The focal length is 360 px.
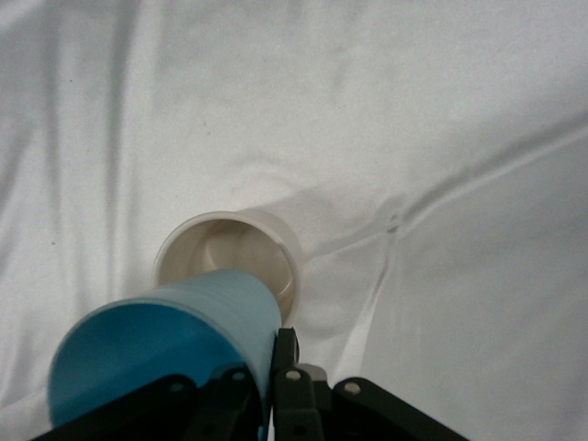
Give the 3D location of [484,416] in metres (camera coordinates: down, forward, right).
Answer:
(0.164, 0.301, 0.160)

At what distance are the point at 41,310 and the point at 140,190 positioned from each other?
151mm

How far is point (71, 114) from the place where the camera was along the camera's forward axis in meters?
0.304

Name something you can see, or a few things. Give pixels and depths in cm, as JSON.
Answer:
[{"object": "cream-white ceramic mug", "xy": [230, 260], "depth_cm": 30.3}, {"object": "small light-blue plastic cup", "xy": [170, 341], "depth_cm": 18.8}]

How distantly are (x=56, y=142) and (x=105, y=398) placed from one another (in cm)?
24.7

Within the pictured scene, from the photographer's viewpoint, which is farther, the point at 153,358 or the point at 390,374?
the point at 390,374

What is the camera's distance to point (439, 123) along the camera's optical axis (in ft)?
0.914

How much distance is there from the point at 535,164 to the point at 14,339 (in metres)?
0.482

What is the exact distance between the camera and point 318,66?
0.282 meters

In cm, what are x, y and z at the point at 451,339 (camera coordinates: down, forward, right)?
(9.6, 29.6, 12.9)

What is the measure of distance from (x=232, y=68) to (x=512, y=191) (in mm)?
244

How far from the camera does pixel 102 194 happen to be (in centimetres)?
31.0

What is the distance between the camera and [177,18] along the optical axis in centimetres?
28.8

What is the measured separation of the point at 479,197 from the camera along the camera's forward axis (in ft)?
0.925

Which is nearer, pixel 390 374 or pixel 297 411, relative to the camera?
pixel 297 411

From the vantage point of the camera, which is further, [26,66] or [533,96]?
[26,66]

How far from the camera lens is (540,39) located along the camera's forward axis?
26.5 centimetres

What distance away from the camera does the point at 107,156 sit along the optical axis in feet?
1.003
